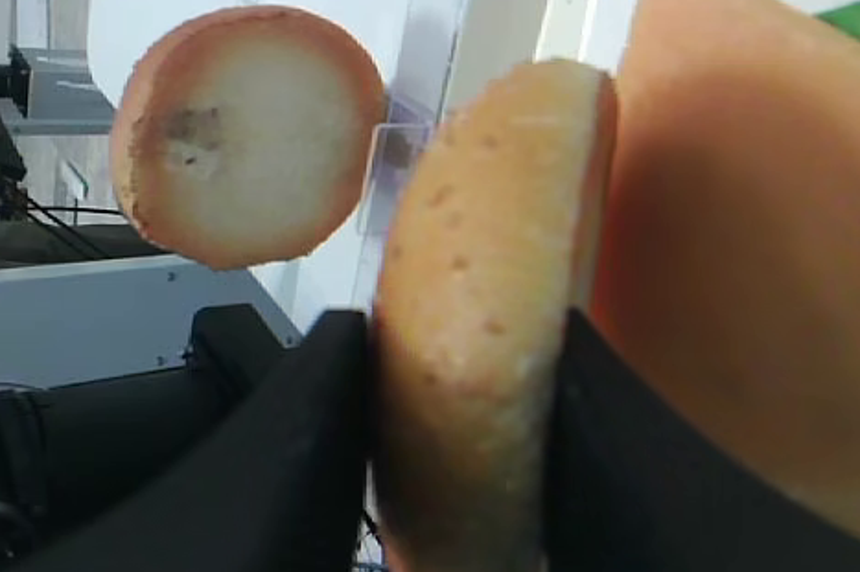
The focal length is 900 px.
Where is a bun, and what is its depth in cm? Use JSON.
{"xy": [249, 114], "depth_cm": 29.3}
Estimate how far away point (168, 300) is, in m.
0.903
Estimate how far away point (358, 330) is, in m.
0.110
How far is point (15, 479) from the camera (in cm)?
37.6
